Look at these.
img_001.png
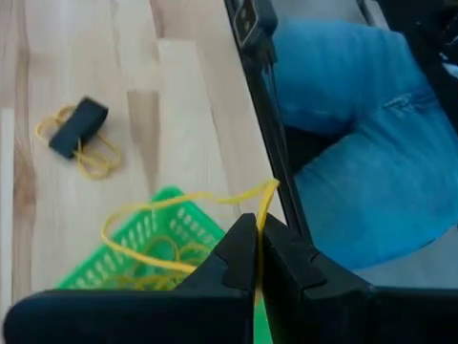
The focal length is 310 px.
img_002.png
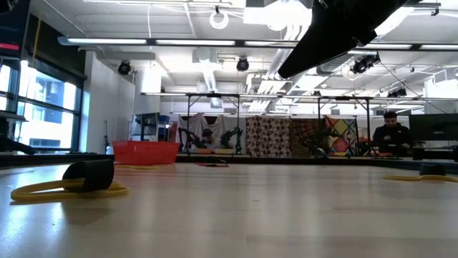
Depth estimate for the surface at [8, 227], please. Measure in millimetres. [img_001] 228 mm
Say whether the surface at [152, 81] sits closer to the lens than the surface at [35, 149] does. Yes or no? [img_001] No
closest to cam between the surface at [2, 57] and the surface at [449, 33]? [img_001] The surface at [2, 57]
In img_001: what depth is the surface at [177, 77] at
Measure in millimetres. 327 mm
